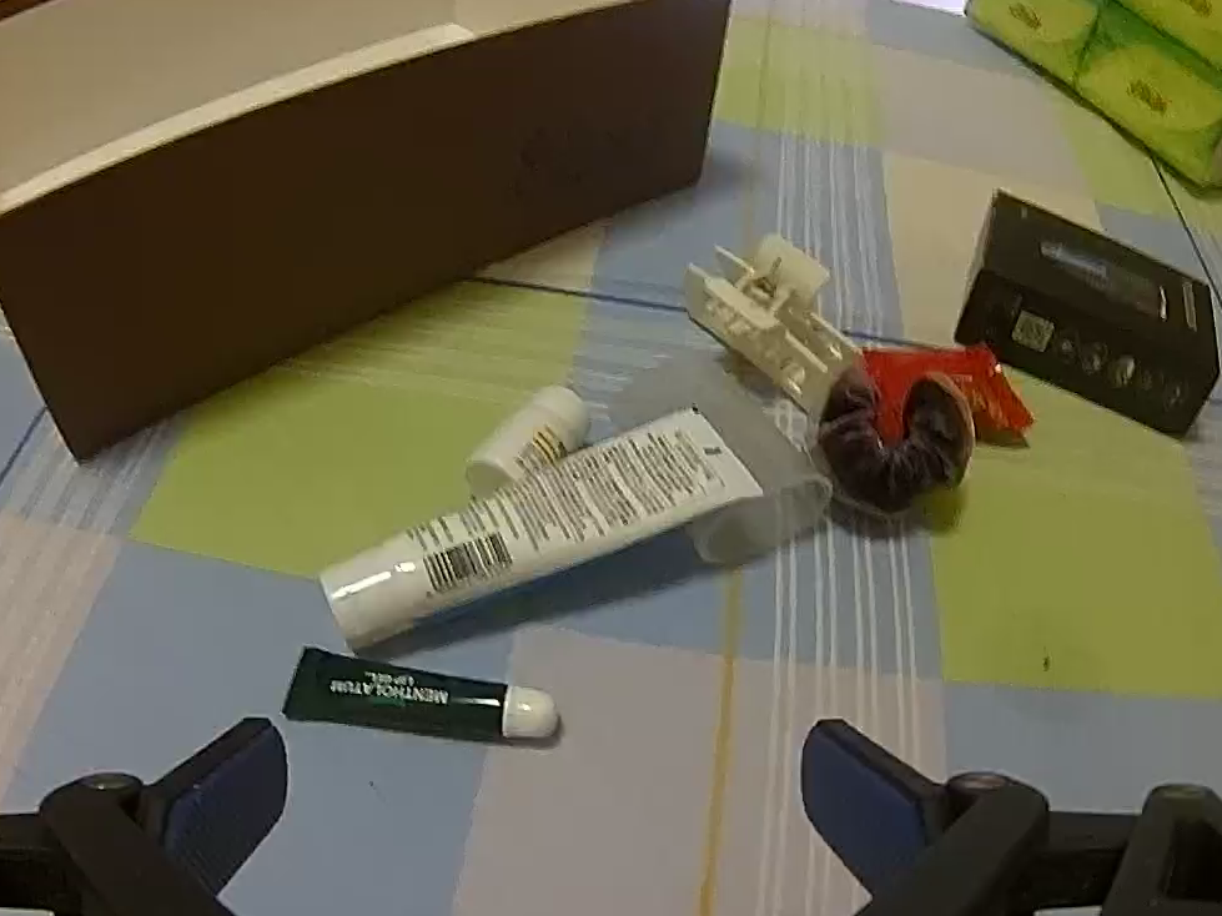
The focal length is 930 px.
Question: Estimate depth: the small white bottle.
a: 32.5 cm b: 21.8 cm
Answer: a

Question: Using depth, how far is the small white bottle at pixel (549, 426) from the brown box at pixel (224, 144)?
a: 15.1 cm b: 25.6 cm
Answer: a

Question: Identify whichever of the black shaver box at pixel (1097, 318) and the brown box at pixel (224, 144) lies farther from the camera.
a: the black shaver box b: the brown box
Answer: a

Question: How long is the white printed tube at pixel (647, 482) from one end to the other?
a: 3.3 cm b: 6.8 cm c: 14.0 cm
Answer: c

